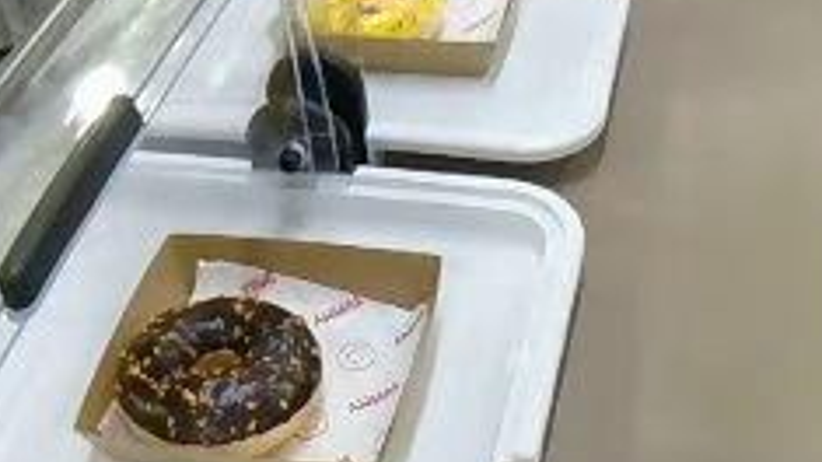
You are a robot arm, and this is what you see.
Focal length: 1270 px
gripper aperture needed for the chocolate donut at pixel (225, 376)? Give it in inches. 3.6 in
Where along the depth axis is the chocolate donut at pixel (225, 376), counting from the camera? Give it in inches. 21.6 in
